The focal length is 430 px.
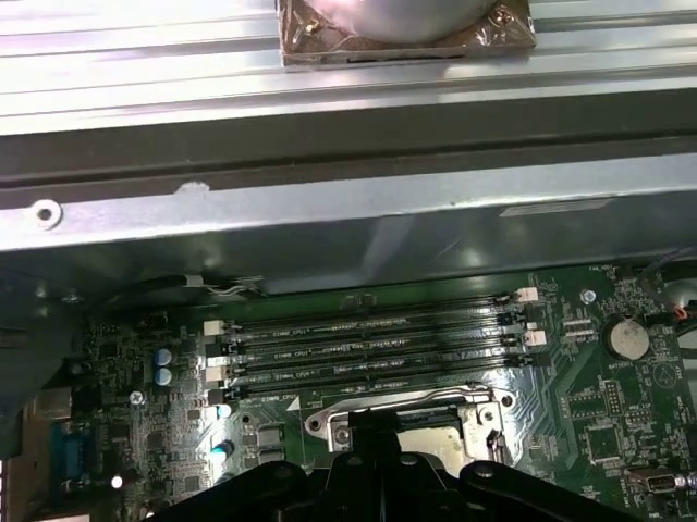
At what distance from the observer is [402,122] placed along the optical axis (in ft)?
0.238

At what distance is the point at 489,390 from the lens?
21.1 cm

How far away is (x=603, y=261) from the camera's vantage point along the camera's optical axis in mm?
223

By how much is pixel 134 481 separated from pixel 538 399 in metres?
0.198

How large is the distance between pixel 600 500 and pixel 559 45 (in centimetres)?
20.6

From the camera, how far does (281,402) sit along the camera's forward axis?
20.9cm

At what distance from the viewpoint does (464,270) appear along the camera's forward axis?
21.0cm

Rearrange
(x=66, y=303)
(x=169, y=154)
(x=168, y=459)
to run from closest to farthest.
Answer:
(x=169, y=154) → (x=66, y=303) → (x=168, y=459)

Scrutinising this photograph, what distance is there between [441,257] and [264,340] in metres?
0.097

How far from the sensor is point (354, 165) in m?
0.072

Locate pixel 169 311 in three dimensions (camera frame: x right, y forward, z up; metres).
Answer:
(-0.089, 0.214, -0.023)

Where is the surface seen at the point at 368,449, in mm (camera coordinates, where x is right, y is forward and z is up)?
(6, 121, -52)

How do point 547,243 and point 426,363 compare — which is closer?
point 547,243

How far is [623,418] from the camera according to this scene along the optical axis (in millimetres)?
215

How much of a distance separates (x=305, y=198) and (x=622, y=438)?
0.739 feet

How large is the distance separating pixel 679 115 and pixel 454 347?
0.509 ft

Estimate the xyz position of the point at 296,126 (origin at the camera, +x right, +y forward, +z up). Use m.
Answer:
(-0.009, 0.072, 0.023)

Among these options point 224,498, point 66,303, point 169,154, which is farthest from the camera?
point 66,303

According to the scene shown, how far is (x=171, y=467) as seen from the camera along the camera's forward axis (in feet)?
0.659

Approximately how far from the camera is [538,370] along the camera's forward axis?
0.713 feet

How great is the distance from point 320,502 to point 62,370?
6.39 inches

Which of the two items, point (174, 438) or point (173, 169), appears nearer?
point (173, 169)
